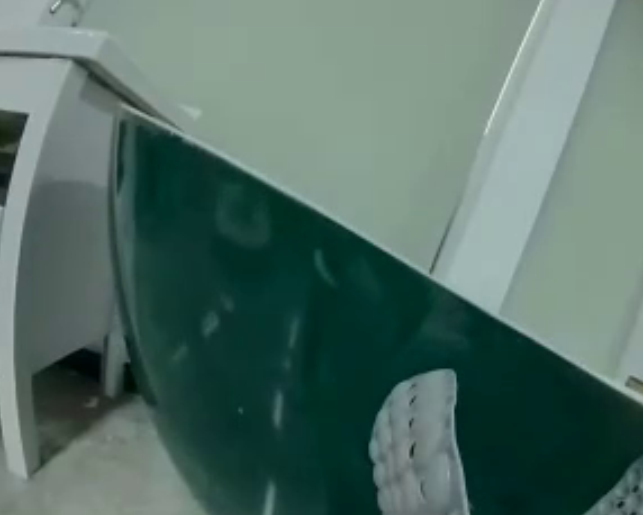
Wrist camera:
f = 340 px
Question: Distance, point (455,248) to point (605,95), in m? Digits only.
Answer: 1.003

Question: What's the z-distance of point (527,111) from the camera, in m? Digits only.
Answer: 0.970

Question: Report the depth value at point (605,95). (in m) Digits only.
Answer: 1.100

Question: camera to point (455,248) distance pls
(in m) Digits only.
Answer: 1.032

Question: What's the distance from my viewpoint to point (569,286), in m? Digits only.
Answer: 1.132

